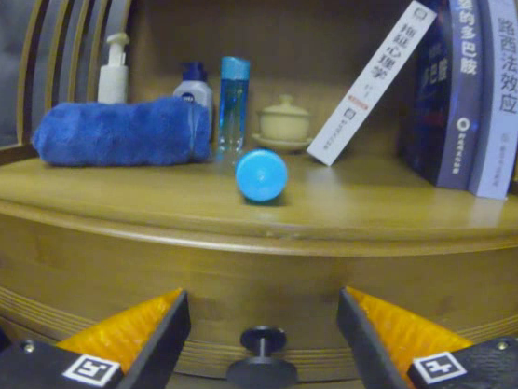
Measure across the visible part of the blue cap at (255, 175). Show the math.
Actual size ≈ 3.1 cm
Edge pixels: (236, 175), (287, 175)
Size in the image = 287 − 236 = 51 px
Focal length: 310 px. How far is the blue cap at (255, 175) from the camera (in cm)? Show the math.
Depth = focal length × actual size / size in the image = 310 × 3.1 / 51 = 18.8 cm
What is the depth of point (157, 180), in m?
0.22
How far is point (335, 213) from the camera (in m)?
0.18
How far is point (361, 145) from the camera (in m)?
0.49
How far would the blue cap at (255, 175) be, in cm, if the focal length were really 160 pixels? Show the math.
Depth = focal length × actual size / size in the image = 160 × 3.1 / 51 = 9.7 cm
